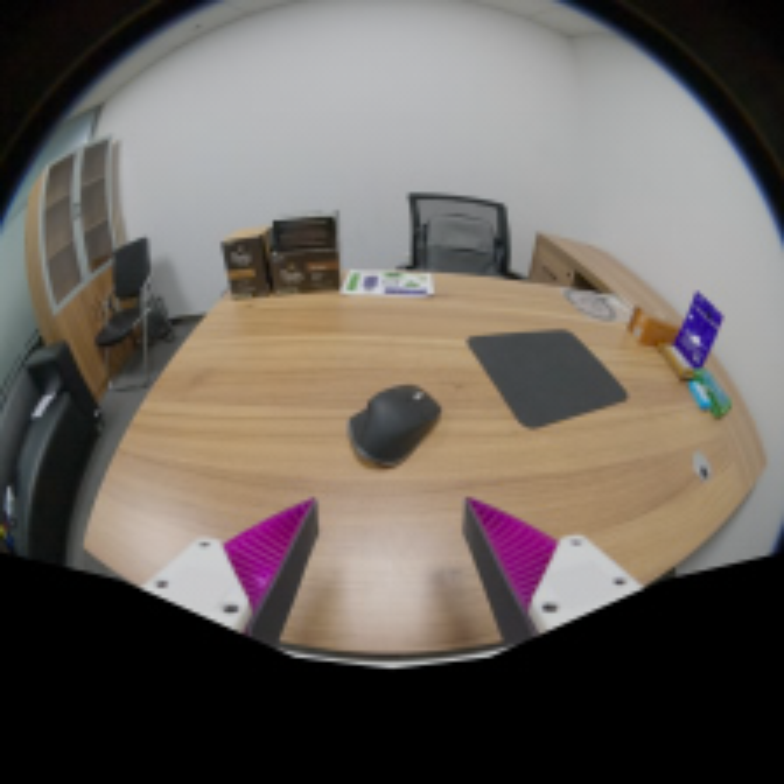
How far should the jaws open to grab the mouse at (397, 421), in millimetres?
69 mm.
